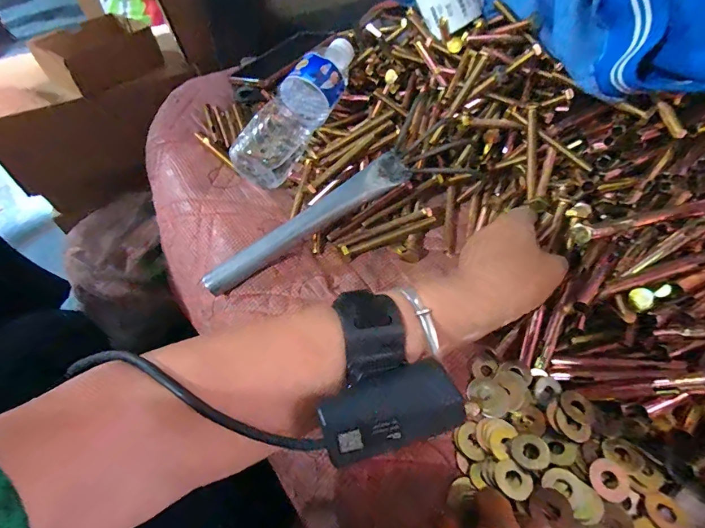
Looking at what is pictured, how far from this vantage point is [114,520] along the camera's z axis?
0.167 m

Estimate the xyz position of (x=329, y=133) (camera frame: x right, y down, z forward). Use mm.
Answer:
(-28, -161, 462)

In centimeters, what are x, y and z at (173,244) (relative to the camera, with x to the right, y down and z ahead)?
(-20.0, -2.2, 41.8)

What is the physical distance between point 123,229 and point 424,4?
0.665m

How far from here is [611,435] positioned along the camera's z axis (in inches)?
10.56

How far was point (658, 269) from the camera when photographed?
0.279 metres

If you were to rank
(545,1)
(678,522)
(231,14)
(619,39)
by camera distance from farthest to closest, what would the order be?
1. (231,14)
2. (545,1)
3. (619,39)
4. (678,522)

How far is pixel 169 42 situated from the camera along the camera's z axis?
79.4 cm

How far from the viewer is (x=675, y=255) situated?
275 millimetres

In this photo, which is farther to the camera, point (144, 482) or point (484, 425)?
point (484, 425)

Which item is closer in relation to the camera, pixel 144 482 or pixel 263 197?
pixel 144 482

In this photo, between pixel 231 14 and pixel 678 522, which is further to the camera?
pixel 231 14

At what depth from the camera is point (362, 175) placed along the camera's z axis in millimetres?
363

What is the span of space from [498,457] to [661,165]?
289mm

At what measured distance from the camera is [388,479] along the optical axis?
0.840 ft

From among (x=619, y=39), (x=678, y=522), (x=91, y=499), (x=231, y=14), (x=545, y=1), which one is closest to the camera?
(x=91, y=499)

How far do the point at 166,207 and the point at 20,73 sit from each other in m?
0.651

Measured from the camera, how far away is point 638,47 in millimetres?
317

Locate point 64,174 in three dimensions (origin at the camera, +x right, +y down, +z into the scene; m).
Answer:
(-0.568, -0.177, 0.740)

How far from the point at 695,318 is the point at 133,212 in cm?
85.2

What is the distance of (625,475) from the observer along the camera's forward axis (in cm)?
24.6

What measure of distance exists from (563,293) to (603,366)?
0.061 meters

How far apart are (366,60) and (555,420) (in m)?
0.456
